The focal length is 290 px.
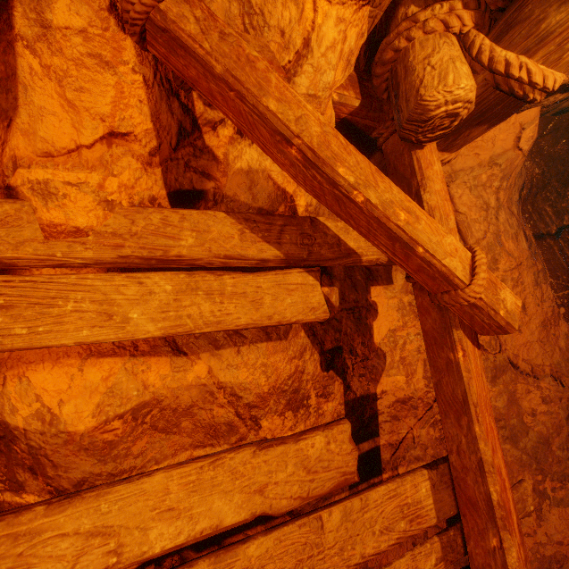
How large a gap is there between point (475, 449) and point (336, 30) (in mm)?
1857

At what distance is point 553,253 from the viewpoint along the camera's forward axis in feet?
9.08

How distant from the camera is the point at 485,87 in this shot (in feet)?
4.03

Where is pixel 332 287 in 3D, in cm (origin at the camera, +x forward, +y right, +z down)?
(187, 32, 2)

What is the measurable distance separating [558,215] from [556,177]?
0.38 m

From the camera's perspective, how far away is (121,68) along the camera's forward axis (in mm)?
952

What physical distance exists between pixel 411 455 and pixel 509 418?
3.06 ft

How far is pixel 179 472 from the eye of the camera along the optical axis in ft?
3.23

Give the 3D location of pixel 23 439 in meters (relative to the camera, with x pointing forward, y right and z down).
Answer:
(1.07, -0.98, 0.58)

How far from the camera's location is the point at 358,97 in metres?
1.41

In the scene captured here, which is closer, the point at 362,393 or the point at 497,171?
the point at 362,393

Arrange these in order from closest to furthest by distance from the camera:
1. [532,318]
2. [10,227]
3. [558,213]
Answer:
[10,227], [532,318], [558,213]

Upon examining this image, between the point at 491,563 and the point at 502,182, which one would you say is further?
the point at 502,182

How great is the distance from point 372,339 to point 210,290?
1.29 metres

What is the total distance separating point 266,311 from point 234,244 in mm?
324

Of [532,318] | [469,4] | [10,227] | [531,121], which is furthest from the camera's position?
[532,318]

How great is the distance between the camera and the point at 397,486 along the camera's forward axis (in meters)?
1.31

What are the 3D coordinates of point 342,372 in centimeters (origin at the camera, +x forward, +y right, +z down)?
(186, 38, 58)

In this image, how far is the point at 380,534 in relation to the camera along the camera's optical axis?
1229 mm

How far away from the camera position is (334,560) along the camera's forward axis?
1.13 m

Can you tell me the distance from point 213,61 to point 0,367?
4.34ft

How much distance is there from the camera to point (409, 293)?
2.13m

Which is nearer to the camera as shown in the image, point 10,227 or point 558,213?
point 10,227
